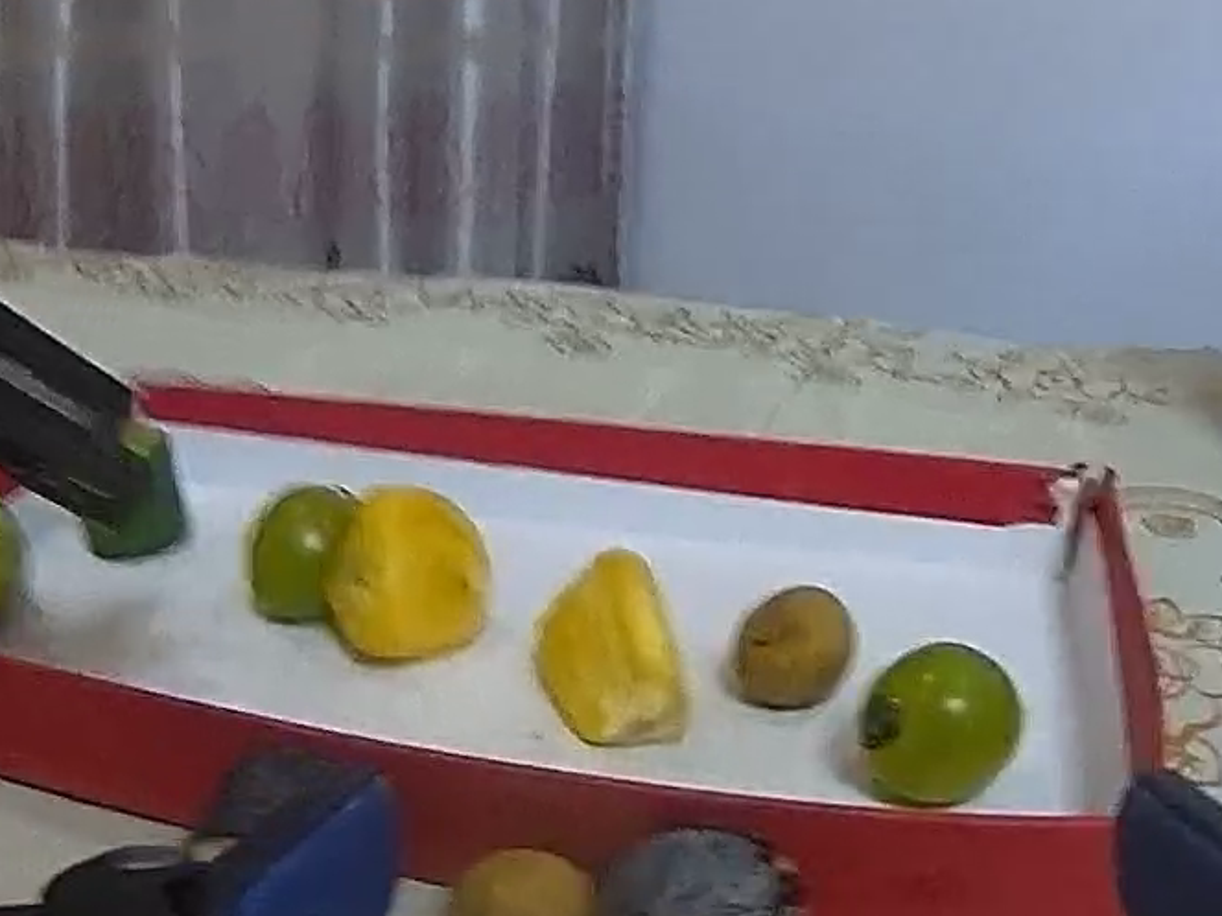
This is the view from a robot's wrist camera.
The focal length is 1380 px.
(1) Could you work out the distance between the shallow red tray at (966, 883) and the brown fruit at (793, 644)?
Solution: 0.099 m
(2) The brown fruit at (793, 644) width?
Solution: 0.028 m
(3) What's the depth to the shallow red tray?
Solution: 0.233 m
